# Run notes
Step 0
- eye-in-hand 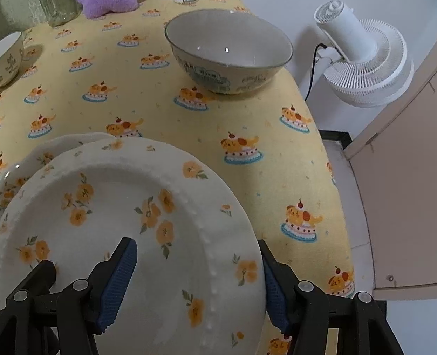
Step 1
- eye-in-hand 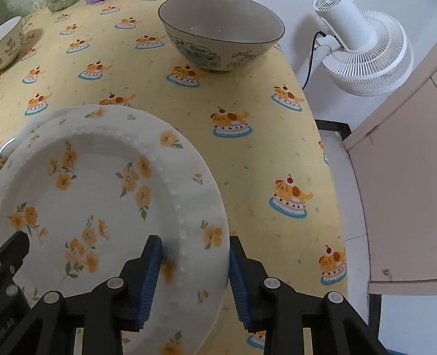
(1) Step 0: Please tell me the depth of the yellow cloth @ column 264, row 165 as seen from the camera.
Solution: 19.9 cm.
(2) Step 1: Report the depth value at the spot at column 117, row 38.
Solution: 23.4 cm.
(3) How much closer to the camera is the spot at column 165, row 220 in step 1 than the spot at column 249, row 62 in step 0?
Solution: 10.4 cm.
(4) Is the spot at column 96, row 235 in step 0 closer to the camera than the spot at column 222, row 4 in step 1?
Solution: Yep.
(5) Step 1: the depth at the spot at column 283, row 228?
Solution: 17.2 cm.
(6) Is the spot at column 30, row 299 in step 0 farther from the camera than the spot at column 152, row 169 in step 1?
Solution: Nope.
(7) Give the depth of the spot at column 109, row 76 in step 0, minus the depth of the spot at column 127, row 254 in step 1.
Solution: 9.8 cm.
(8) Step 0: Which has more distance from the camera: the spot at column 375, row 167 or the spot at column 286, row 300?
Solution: The spot at column 375, row 167.
